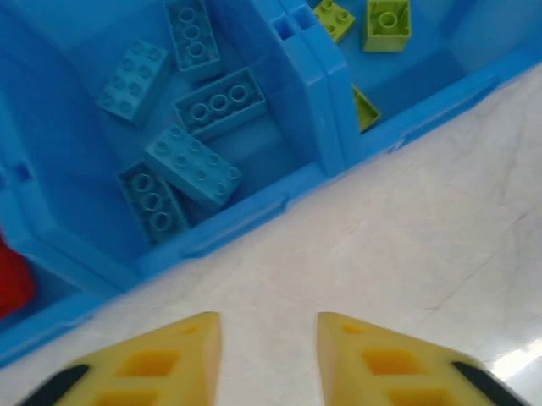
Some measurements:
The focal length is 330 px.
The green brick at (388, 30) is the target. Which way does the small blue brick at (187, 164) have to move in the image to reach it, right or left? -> right
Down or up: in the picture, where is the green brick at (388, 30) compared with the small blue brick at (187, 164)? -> up
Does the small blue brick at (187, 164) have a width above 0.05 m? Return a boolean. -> false
